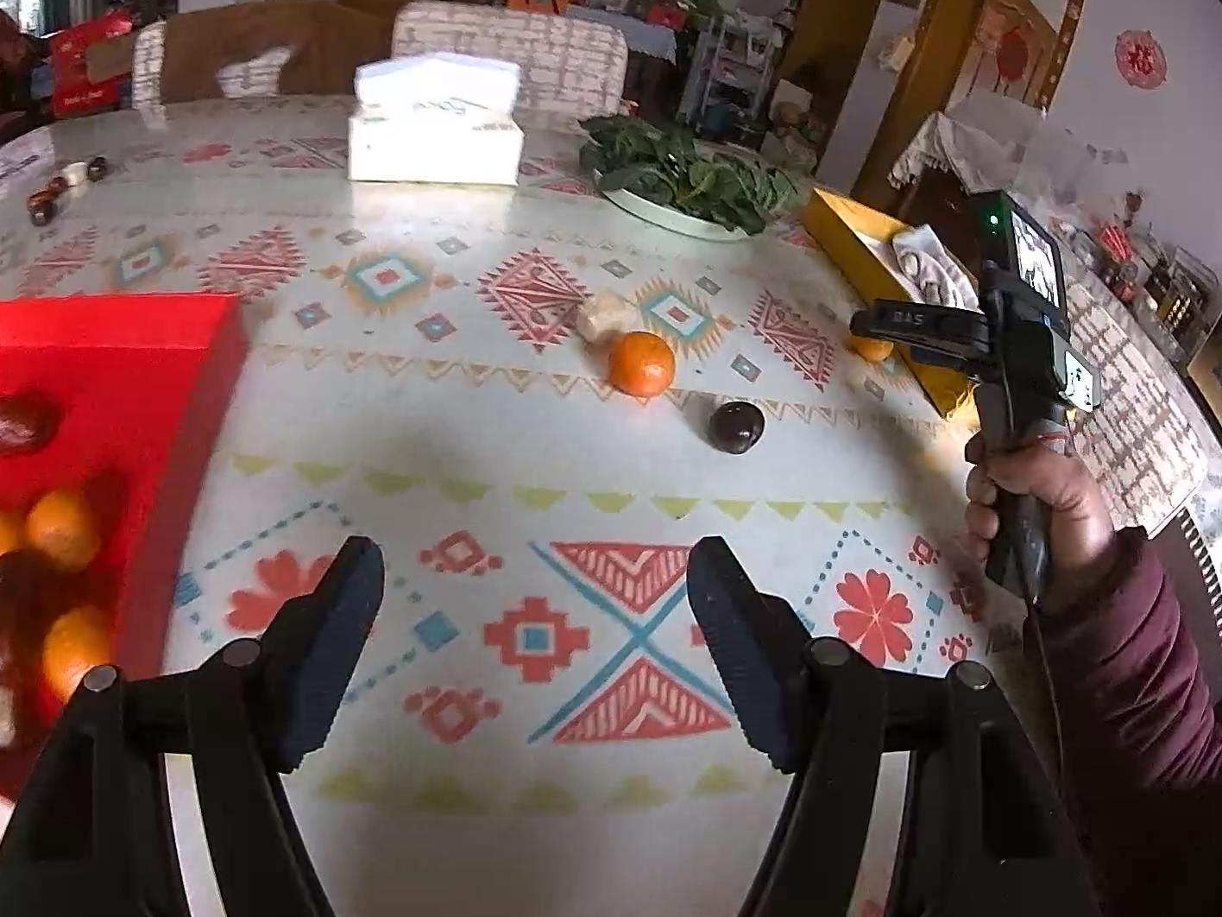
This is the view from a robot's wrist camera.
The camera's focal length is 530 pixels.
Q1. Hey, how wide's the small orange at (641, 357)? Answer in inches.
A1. 1.3 inches

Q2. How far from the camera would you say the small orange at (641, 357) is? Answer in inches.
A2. 10.0 inches

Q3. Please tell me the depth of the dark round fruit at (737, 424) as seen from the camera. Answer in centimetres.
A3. 24.1 centimetres

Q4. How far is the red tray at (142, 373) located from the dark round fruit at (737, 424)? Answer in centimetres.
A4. 29.7 centimetres

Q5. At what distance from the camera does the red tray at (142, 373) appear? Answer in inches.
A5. 8.4 inches

